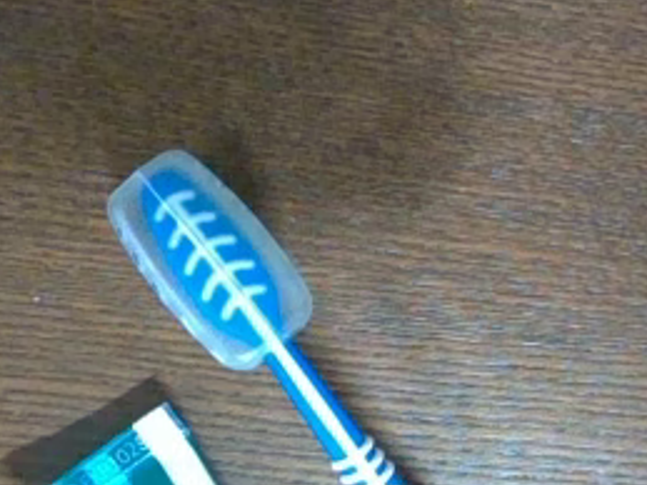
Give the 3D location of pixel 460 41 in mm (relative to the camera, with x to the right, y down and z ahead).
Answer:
(25, -37, 151)

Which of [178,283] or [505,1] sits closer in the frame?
[178,283]

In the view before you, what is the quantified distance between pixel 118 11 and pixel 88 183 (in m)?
0.03

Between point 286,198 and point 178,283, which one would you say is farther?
point 286,198

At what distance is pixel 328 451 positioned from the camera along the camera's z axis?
0.14 m

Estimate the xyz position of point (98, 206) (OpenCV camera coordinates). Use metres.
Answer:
(-0.040, -0.006, 0.147)

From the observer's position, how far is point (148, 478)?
5.67 inches

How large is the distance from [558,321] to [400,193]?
0.04m

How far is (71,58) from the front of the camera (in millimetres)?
145

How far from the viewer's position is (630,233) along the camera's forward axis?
157 mm

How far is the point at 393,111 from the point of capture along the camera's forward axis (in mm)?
151

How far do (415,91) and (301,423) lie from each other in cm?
6.6

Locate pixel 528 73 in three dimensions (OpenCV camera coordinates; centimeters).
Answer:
(3.8, -3.1, 15.3)

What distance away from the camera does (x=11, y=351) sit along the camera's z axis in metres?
0.15

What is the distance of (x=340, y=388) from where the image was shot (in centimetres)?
15.3

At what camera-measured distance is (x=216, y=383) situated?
0.15 meters

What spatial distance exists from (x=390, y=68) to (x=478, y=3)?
0.066 feet

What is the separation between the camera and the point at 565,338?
15.7cm

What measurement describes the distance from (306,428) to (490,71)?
7.5 centimetres
